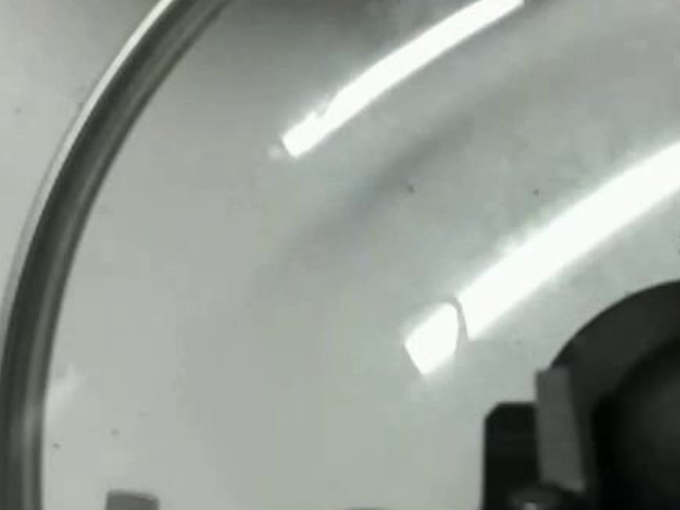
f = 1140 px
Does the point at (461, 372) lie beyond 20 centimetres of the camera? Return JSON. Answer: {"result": true}
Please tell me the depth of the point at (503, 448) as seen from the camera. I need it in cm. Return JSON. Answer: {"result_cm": 14.4}
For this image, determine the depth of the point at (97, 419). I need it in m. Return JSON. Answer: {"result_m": 0.366}
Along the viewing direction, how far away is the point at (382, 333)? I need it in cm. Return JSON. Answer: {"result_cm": 34.4}
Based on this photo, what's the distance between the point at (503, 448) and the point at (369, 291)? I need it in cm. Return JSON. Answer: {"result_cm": 20.3}
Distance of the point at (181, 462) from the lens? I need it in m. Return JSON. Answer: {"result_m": 0.358}
